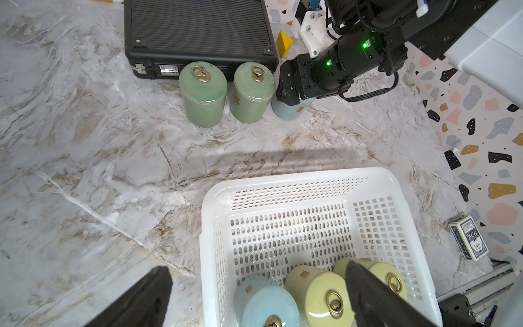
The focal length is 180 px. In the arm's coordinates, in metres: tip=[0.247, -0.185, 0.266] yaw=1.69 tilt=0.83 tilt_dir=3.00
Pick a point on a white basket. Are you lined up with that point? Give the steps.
White basket: pixel (276, 223)
Where the gripper would land if lowered vertically: (222, 248)
Gap right in the image ≈ 0.107 m
Gap up in the image ≈ 0.039 m
Image right, in the arm's axes = (cos(yaw), sin(yaw)) = (cos(1.69), sin(1.69)) = (-0.119, 0.993)
Image up, in the arm's axes = (-sin(yaw), cos(yaw)) = (-0.993, -0.119)
Move = gap right × image right + gap up × image up = 0.107 × (-0.119, 0.993) + 0.039 × (-0.993, -0.119) = (-0.051, 0.102) m
New position = tip + move = (0.247, -0.185) + (-0.051, 0.102) = (0.196, -0.083) m
Distance to move = √((-0.051)² + 0.102²) = 0.114 m
Lined up (within 0.02 m)? 0.114 ≥ 0.02, so no
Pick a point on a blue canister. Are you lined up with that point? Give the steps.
Blue canister: pixel (265, 305)
Where the gripper would land if lowered vertically: (222, 248)
Gap right in the image ≈ 0.055 m
Gap up in the image ≈ -0.063 m
Image right, in the arm's axes = (cos(yaw), sin(yaw)) = (cos(1.69), sin(1.69)) = (-0.119, 0.993)
Image up, in the arm's axes = (-sin(yaw), cos(yaw)) = (-0.993, -0.119)
Move = gap right × image right + gap up × image up = 0.055 × (-0.119, 0.993) + (-0.063) × (-0.993, -0.119) = (0.056, 0.062) m
New position = tip + move = (0.247, -0.185) + (0.056, 0.062) = (0.303, -0.123) m
Distance to move = √(0.056² + 0.062²) = 0.084 m
Lined up (within 0.02 m)? 0.084 ≥ 0.02, so no
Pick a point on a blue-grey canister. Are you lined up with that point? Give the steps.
Blue-grey canister: pixel (286, 111)
Where the gripper would land if lowered vertically: (222, 248)
Gap right in the image ≈ 0.125 m
Gap up in the image ≈ 0.262 m
Image right, in the arm's axes = (cos(yaw), sin(yaw)) = (cos(1.69), sin(1.69)) = (-0.119, 0.993)
Image up, in the arm's axes = (-sin(yaw), cos(yaw)) = (-0.993, -0.119)
Move = gap right × image right + gap up × image up = 0.125 × (-0.119, 0.993) + 0.262 × (-0.993, -0.119) = (-0.275, 0.093) m
New position = tip + move = (0.247, -0.185) + (-0.275, 0.093) = (-0.028, -0.092) m
Distance to move = √((-0.275)² + 0.093²) = 0.290 m
Lined up (within 0.02 m)? 0.290 ≥ 0.02, so no
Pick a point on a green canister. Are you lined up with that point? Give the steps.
Green canister: pixel (202, 78)
Where the gripper would land if lowered vertically: (222, 248)
Gap right in the image ≈ -0.052 m
Gap up in the image ≈ 0.246 m
Image right, in the arm's axes = (cos(yaw), sin(yaw)) = (cos(1.69), sin(1.69)) = (-0.119, 0.993)
Image up, in the arm's axes = (-sin(yaw), cos(yaw)) = (-0.993, -0.119)
Move = gap right × image right + gap up × image up = -0.052 × (-0.119, 0.993) + 0.246 × (-0.993, -0.119) = (-0.238, -0.081) m
New position = tip + move = (0.247, -0.185) + (-0.238, -0.081) = (0.009, -0.266) m
Distance to move = √((-0.238)² + (-0.081)²) = 0.251 m
Lined up (within 0.02 m)? 0.251 ≥ 0.02, so no
